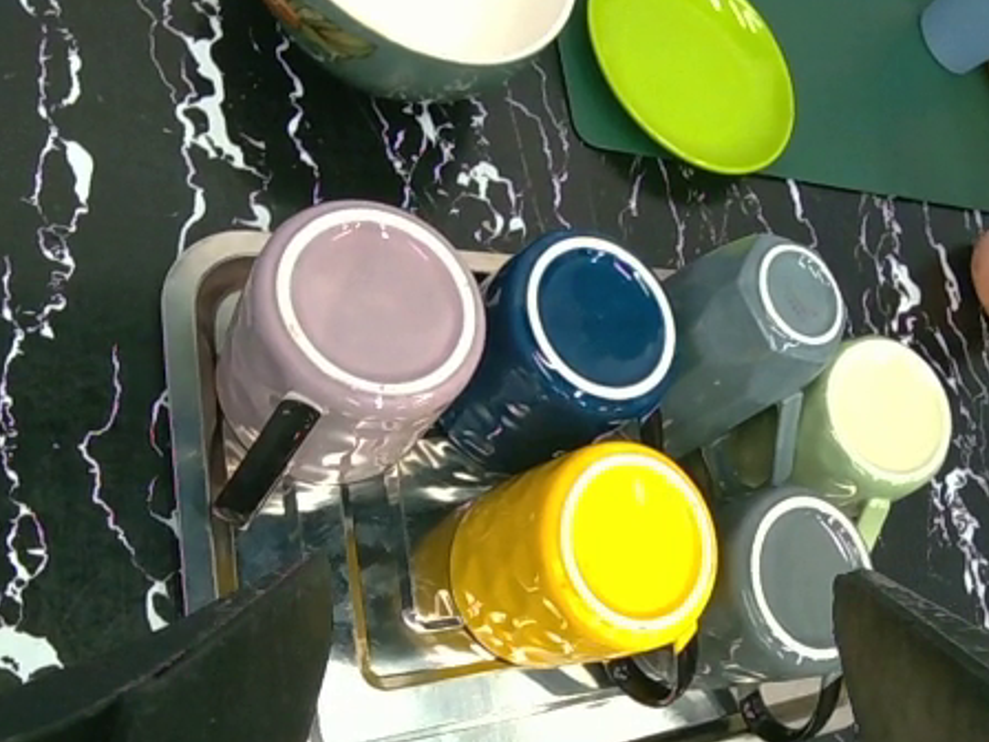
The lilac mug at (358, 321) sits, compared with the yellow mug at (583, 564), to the left in the photo.
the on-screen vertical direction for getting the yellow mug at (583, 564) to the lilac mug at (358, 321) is up
